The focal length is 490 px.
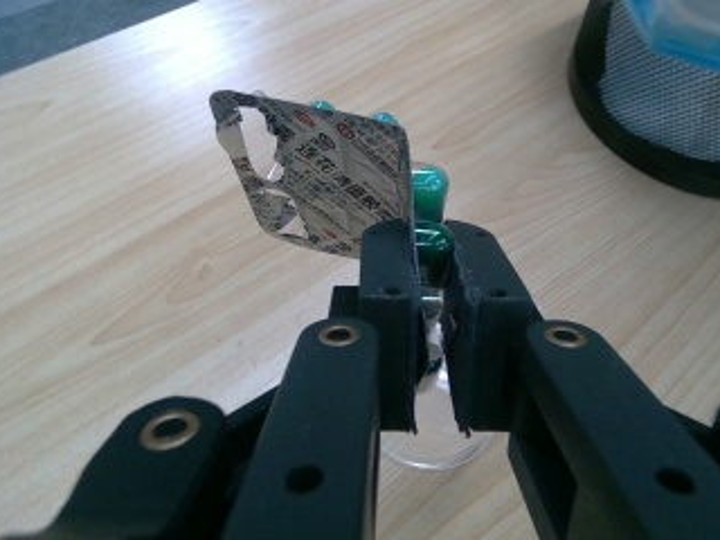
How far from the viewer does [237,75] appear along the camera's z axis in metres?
0.333

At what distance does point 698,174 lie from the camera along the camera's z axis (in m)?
0.282

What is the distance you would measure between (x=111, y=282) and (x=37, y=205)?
0.228ft

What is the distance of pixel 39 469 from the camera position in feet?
0.719

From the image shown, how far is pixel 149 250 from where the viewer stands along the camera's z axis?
0.270 metres

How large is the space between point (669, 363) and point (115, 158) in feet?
1.085

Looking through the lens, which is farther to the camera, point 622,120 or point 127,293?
point 622,120

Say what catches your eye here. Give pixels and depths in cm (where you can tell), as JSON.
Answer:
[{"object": "clear glass", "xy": [433, 446]}, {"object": "foil pill strip", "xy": [322, 172], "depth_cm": 11.1}]

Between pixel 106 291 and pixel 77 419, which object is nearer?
pixel 77 419

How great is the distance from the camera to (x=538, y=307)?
0.256 m

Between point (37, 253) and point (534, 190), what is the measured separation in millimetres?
281

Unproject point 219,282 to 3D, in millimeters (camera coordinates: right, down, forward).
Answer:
(-73, 6, 262)

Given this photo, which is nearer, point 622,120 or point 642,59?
point 642,59

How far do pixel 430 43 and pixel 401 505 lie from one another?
11.98 inches

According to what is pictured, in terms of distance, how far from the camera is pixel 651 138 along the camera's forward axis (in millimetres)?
292

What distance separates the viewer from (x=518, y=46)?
354 millimetres

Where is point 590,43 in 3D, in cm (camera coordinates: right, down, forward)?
(15.4, -15.1, 31.4)

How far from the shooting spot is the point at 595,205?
0.288m
